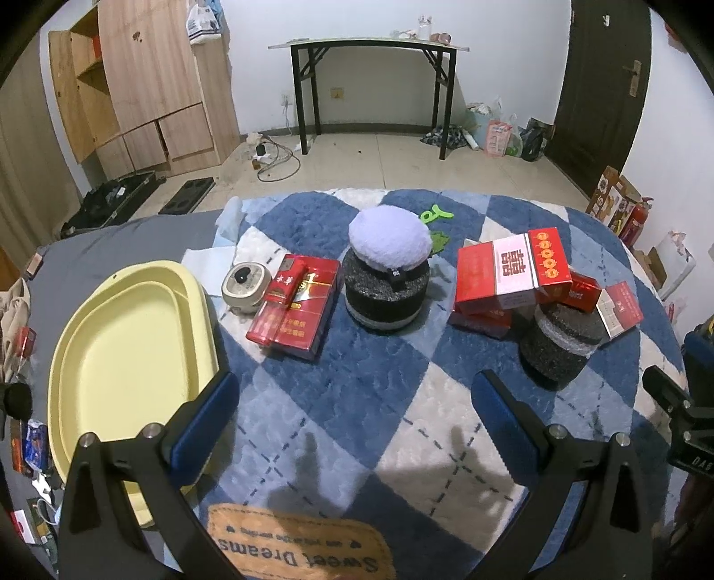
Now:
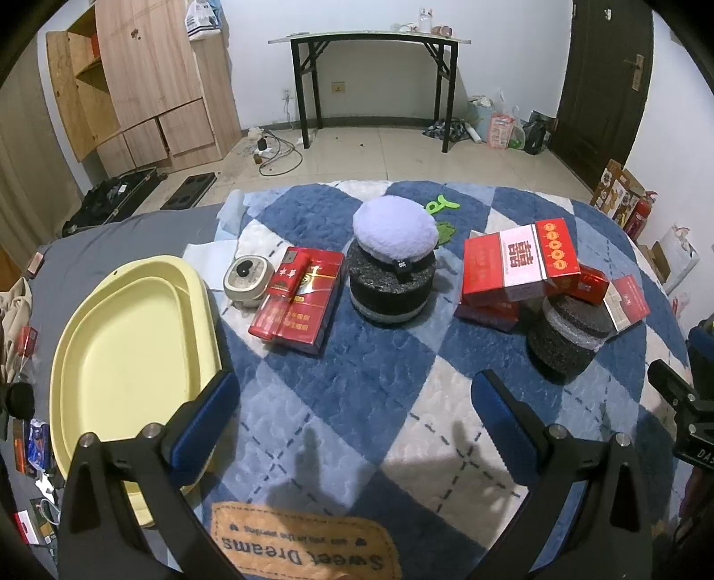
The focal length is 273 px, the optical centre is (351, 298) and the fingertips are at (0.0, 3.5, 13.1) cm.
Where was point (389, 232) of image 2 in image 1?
[384, 242]
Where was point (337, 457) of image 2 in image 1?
[332, 460]
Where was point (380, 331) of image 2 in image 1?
[374, 338]
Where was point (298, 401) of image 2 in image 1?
[294, 405]
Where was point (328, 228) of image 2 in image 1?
[324, 236]
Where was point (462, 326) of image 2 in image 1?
[455, 333]
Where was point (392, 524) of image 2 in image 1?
[386, 527]
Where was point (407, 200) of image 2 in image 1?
[402, 210]
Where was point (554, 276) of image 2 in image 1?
[546, 285]
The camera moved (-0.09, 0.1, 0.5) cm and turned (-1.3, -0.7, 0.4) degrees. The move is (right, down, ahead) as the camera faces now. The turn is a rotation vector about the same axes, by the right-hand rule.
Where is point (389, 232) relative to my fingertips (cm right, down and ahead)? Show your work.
Match in image 1: (384, 242)
Lens distortion: small
Corrected for the turn = (384, 242) rotated by (1.3, 0.7, -0.4) degrees = (387, 235)
Shift in y = 235 - 232 = 3 px, too small to triangulate
Depth ≈ 18.1 cm
Right of the camera = (x - centre x) * depth / focal length = (389 - 351) * 18.1 / 273 = 2.5 cm
Down from the camera = (y - centre y) * depth / focal length = (232 - 298) * 18.1 / 273 = -4.4 cm
Offset = (right, down, depth) - fingertips = (2.5, -4.4, 18.1) - (0.0, 3.5, 13.1) = (2.5, -7.9, 5.0) cm
If I closed now, would that point be between the fingertips? no
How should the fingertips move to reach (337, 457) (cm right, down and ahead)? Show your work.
Match in image 1: (332, 460)
Lens distortion: too large to triangulate
Depth ≈ 17.5 cm
Right of the camera ≈ -1.0 cm
Down from the camera ≈ 11.7 cm
Offset = (right, down, depth) - fingertips = (-1.0, 11.7, 17.5) - (0.0, 3.5, 13.1) = (-1.0, 8.2, 4.4) cm
If I closed now, would that point be between the fingertips? no
